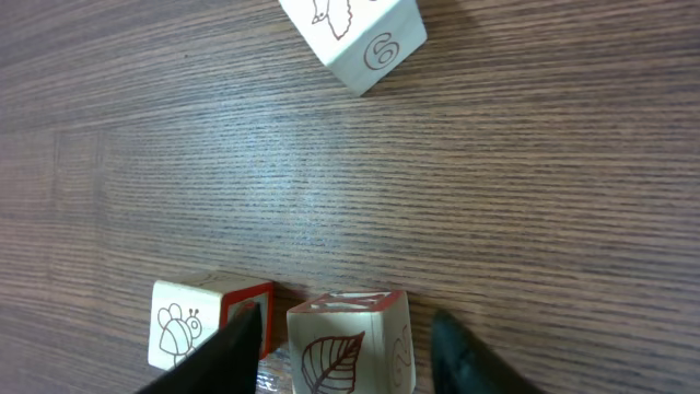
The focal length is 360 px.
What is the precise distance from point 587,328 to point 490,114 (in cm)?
6.9

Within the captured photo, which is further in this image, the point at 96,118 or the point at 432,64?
the point at 96,118

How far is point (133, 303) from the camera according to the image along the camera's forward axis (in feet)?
0.55

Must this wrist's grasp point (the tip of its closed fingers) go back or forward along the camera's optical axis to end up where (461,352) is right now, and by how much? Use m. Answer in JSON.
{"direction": "back", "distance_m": 0.024}

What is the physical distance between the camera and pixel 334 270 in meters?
0.13

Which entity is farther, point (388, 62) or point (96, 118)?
point (96, 118)

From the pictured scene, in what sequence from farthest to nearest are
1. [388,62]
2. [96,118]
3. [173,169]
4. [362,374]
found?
[96,118] → [173,169] → [388,62] → [362,374]

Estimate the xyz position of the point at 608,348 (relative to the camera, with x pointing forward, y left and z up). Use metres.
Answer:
(0.098, -0.074, -0.043)

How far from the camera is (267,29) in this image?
14.8 cm

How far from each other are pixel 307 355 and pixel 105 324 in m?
0.13

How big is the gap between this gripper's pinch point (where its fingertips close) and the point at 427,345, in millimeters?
37

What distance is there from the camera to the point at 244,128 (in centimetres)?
14.9

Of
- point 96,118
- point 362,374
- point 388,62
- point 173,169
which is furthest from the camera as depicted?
point 96,118

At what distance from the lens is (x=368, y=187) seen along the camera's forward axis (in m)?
0.13

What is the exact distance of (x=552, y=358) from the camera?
0.10 m

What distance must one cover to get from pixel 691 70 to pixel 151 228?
204 millimetres

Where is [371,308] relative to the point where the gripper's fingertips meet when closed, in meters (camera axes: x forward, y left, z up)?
(0.002, -0.007, 0.004)

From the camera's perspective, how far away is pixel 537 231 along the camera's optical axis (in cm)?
10.6

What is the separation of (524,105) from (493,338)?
7.3cm

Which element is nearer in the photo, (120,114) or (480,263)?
(480,263)

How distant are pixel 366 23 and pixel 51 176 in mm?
201

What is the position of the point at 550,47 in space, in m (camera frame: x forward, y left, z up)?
(0.108, -0.063, 0.046)

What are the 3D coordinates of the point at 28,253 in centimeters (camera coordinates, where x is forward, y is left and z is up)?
(20.0, 18.1, -3.3)

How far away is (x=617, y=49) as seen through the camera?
10.2 cm

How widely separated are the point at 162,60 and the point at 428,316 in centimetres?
16.5

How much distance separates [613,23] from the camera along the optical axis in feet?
0.34

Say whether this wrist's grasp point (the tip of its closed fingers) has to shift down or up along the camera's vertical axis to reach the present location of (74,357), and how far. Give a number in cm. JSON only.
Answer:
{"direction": "down", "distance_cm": 4.8}
